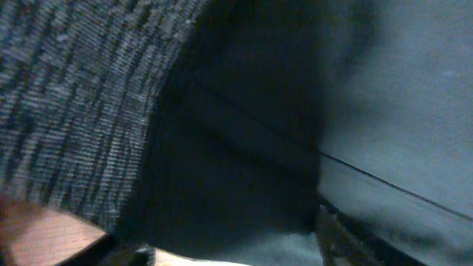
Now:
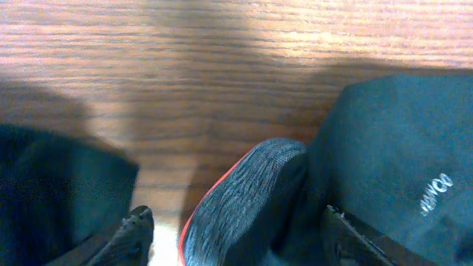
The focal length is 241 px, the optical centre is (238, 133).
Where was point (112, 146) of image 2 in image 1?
out of view
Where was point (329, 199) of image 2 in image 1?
moved
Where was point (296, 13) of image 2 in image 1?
out of view
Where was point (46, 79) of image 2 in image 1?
out of view
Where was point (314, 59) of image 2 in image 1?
out of view
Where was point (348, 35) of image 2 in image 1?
out of view
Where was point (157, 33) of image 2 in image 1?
out of view
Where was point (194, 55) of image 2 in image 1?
out of view
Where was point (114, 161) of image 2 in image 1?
out of view
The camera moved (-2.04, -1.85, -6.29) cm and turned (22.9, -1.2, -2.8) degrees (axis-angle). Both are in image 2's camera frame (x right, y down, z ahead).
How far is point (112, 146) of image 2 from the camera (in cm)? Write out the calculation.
Same point in image 1: out of view, so can't triangulate
Depth by eye ≈ 14.1 cm
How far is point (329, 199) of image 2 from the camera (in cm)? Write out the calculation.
Same point in image 1: it moved, so can't triangulate
Depth by eye ≈ 12.4 cm
